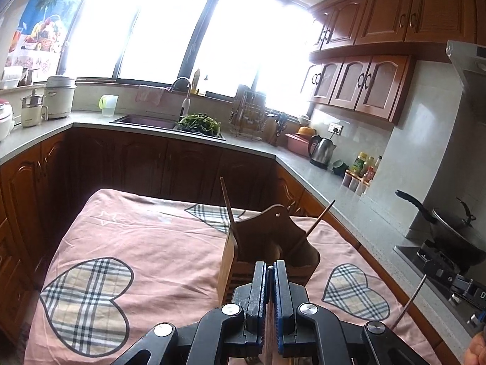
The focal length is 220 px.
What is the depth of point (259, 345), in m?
0.064
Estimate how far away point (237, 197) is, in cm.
153.8
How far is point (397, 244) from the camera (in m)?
0.736
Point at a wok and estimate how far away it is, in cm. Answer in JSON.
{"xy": [454, 235], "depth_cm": 53.3}
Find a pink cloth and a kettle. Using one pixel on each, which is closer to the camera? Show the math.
Pink cloth: at (172, 251), depth ≈ 43.0 cm
Kettle: at (324, 148), depth ≈ 156.3 cm
Depths: 43.0 < 156.3
Closer: pink cloth
